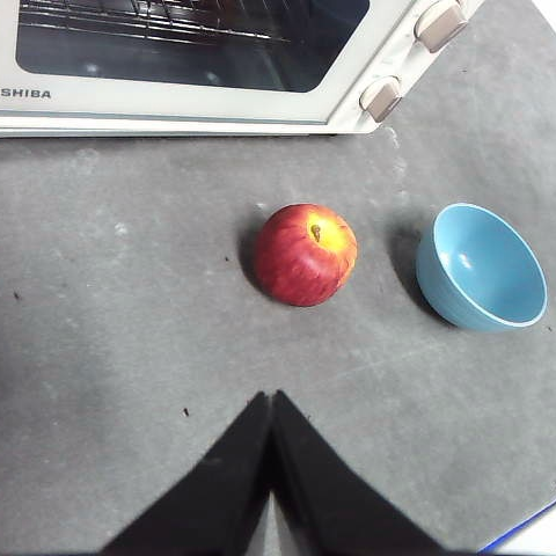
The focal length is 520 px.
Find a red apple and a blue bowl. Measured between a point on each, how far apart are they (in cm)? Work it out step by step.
Red apple: pixel (306, 255), depth: about 36.3 cm
Blue bowl: pixel (480, 266), depth: about 51.3 cm
Difference across the image: about 17.9 cm
Depth difference = 51.3 - 36.3 = 15.0 cm
Distance = sqrt(difference across the image^2 + depth difference^2) = sqrt(17.9^2 + 15.0^2) = 23.4 cm
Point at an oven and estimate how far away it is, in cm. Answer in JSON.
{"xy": [170, 59], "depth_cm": 35.5}
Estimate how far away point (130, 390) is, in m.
0.325
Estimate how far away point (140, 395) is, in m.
0.326
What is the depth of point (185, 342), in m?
0.357
